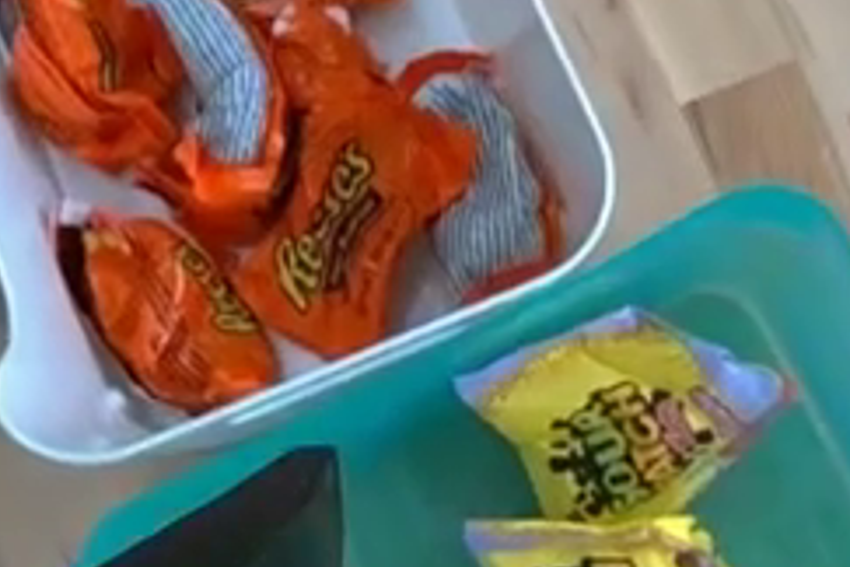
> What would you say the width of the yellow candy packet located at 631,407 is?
6.0 centimetres.
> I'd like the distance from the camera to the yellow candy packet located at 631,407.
27.6 centimetres.
